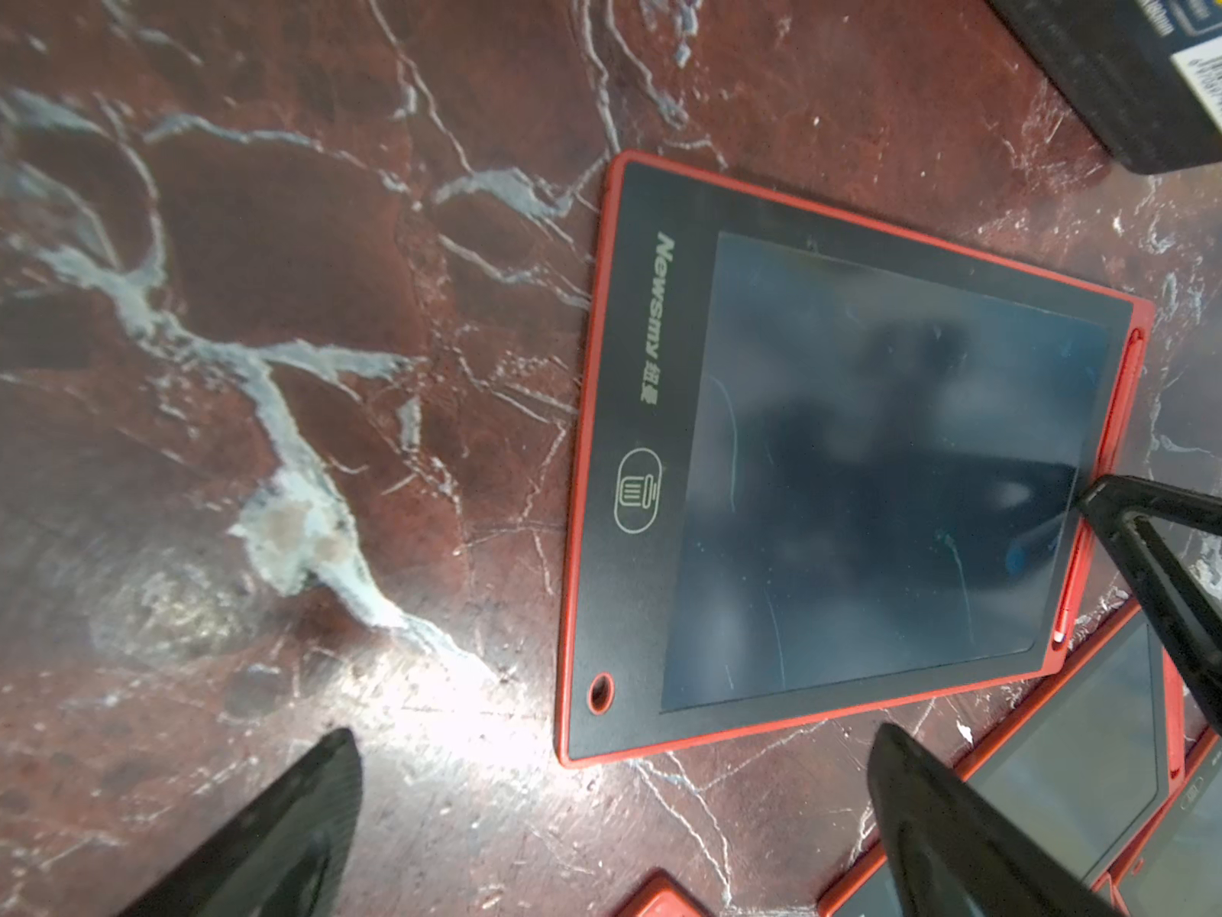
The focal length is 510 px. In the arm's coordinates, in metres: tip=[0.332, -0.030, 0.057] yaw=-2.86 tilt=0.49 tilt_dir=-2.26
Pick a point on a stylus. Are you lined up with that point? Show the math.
Stylus: pixel (1118, 401)
Where the gripper would land: (553, 642)
Gap right in the image ~ 0.225 m
Gap up in the image ~ 0.047 m
Image right, in the arm's axes = (cos(yaw), sin(yaw)) = (cos(-2.86), sin(-2.86)) = (-0.961, -0.278)
Image up, in the arm's axes = (-sin(yaw), cos(yaw)) = (0.278, -0.961)
Move = gap right * image right + gap up * image up = 0.225 * (-0.961, -0.278) + 0.047 * (0.278, -0.961) = (-0.203, -0.108) m
New position = tip + move = (0.332, -0.030) + (-0.203, -0.108) = (0.129, -0.138) m
Length of the move = sqrt((-0.203)**2 + (-0.108)**2) = 0.230 m
Lined up (within 0.02 m)? 0.230 >= 0.02, so no
